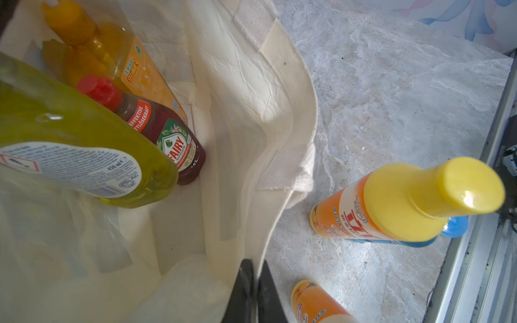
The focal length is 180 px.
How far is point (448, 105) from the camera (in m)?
0.365
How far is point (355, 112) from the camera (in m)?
0.368
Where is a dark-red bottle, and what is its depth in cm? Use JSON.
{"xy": [149, 117], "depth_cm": 20.8}
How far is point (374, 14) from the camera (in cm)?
44.4
